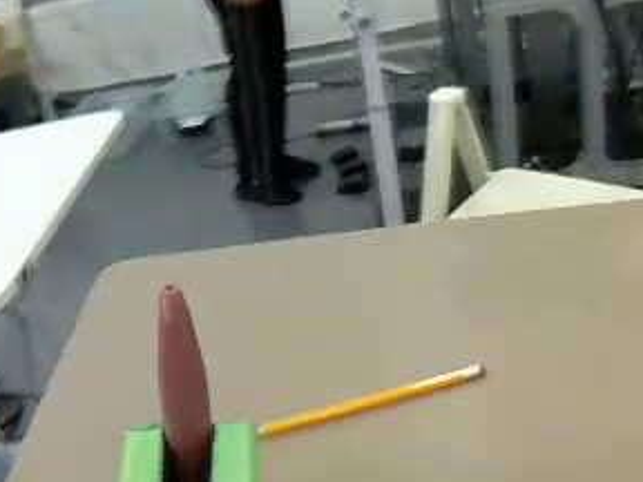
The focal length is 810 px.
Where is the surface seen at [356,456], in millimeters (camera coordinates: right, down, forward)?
(27, 149, 553)

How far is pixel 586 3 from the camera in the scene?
2.158 m

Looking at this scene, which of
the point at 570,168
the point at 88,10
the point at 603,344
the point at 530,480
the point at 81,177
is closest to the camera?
the point at 530,480

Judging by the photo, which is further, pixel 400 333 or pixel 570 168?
pixel 570 168

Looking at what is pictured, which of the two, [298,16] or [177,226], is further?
[298,16]

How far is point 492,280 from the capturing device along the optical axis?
712mm

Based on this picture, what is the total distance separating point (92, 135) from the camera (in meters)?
1.192

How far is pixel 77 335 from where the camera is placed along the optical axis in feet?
2.393

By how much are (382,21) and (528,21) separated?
1.312 meters

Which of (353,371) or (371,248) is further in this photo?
(371,248)

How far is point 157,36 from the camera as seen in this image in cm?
395.5

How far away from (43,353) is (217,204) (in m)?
0.945

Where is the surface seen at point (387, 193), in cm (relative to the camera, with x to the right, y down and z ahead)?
(20.7, -14.8, 251.1)

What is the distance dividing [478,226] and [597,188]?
1.711ft

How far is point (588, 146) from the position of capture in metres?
2.504

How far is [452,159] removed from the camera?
1.311 m

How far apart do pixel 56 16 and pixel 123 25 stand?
0.352 m

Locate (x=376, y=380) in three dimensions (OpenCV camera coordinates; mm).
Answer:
(44, 107, 621)

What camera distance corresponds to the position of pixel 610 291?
2.211 ft

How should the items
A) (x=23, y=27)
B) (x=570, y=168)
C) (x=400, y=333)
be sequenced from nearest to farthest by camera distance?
1. (x=400, y=333)
2. (x=570, y=168)
3. (x=23, y=27)

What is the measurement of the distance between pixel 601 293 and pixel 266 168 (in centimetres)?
221.5

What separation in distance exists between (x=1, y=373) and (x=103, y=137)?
53.35 inches

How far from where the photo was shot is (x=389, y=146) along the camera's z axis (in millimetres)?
2423
